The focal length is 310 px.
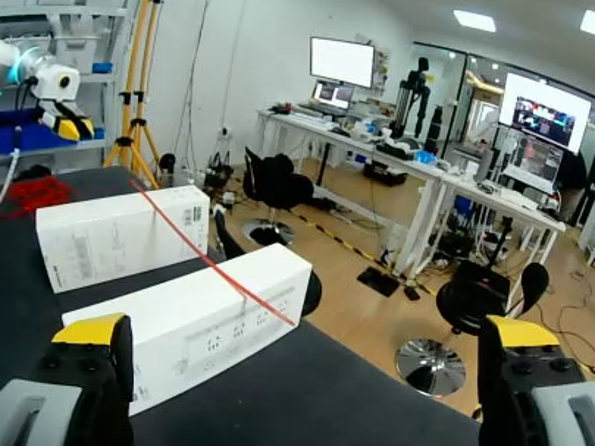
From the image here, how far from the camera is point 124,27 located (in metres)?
1.469

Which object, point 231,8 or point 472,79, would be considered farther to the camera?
point 472,79

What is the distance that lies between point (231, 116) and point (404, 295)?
2334 millimetres

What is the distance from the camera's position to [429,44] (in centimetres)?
466.1

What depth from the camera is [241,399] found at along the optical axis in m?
0.299

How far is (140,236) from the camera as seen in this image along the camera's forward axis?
41.6cm

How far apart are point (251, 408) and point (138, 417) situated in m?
0.122

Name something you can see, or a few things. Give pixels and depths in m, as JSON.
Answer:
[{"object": "tape", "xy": [222, 269], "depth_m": 0.330}]

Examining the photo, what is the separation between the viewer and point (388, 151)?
1738 mm

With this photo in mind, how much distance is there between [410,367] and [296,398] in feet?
3.971

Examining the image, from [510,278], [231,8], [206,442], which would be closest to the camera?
[206,442]

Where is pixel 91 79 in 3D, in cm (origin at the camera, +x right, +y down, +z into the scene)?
(-121.2, -78.7, 136.6)

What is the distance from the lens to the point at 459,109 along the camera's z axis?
472.4cm

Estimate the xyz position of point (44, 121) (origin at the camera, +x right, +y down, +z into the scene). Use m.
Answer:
(-0.454, -0.163, 0.392)

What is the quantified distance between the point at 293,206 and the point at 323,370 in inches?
64.57

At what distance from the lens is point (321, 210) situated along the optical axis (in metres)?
2.716

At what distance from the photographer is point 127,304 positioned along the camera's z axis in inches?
9.82

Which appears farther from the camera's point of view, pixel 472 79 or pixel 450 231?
pixel 472 79
